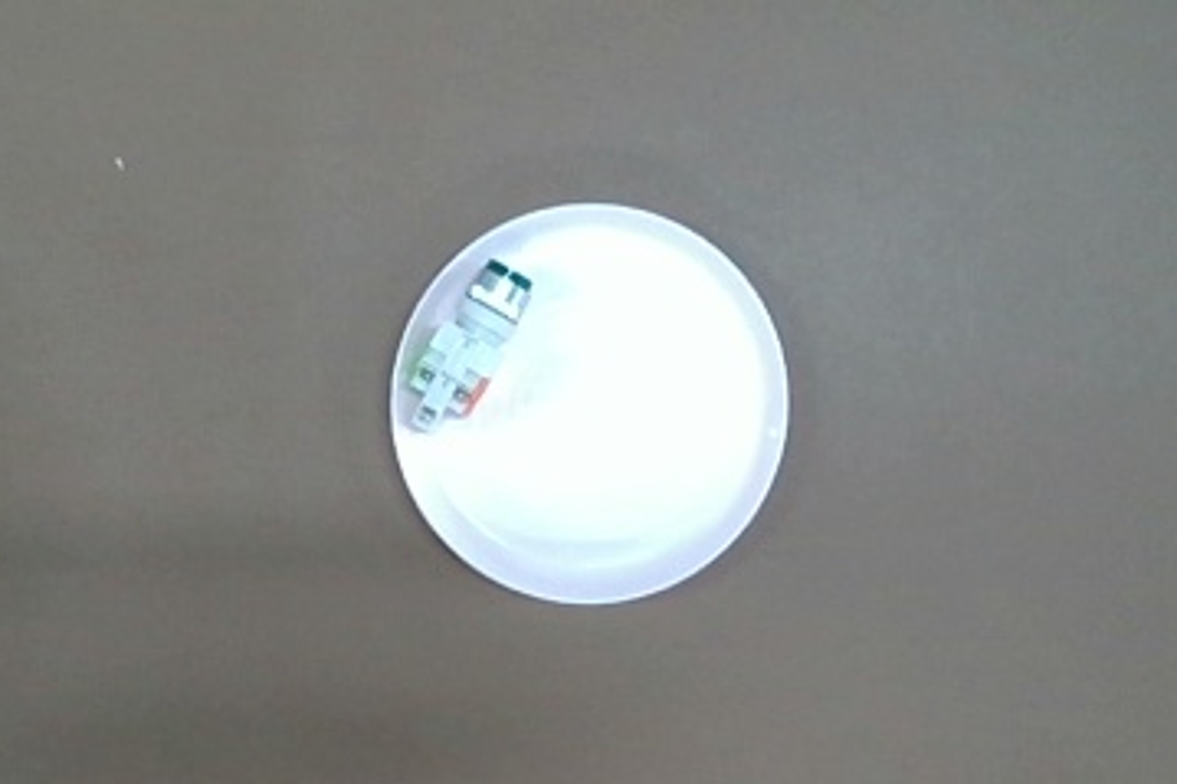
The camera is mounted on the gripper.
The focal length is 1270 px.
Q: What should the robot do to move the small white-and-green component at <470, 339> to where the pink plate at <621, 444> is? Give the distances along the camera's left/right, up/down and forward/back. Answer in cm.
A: right 7.1 cm, then down 4.4 cm, then forward 3.3 cm
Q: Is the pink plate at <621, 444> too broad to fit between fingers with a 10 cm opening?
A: yes
